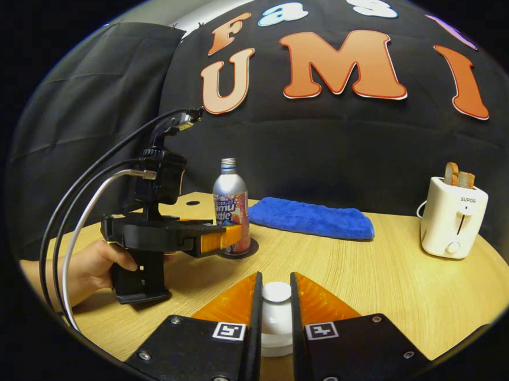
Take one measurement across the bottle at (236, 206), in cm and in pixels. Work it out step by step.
Physical size ≈ 5.6 cm
Endpoints: (214, 208), (248, 205)
Apparent size = sqrt((248 - 214)^2 + (208 - 205)^2) = 34 px
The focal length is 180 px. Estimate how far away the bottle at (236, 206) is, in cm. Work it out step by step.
Depth = focal length * physical size / apparent size = 180 * 5.6 / 34 = 29.6 cm
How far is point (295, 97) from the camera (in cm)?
46.8
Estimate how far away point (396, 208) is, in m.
0.449
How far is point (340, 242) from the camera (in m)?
0.361
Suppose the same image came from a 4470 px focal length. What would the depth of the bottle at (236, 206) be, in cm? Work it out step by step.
Depth = focal length * physical size / apparent size = 4470 * 5.6 / 34 = 736.2 cm
